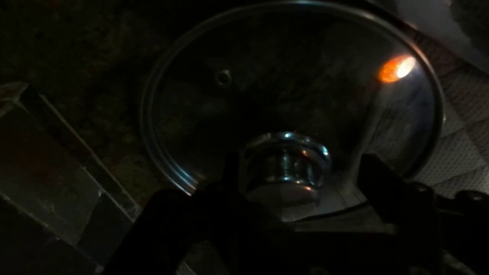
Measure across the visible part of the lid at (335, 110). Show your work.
Real size ≈ 18.4 cm
Edge pixels: (149, 80), (440, 127)
Apparent size = sqrt((440 - 149)^2 + (127 - 80)^2) = 295 px
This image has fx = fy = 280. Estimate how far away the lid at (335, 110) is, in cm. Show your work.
Depth = focal length * real size / apparent size = 280 * 18.4 / 295 = 17.5 cm
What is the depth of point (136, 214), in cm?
27.6
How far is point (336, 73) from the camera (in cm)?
16.2
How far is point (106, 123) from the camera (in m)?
0.204
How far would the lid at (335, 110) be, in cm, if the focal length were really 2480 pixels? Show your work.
Depth = focal length * real size / apparent size = 2480 * 18.4 / 295 = 154.7 cm
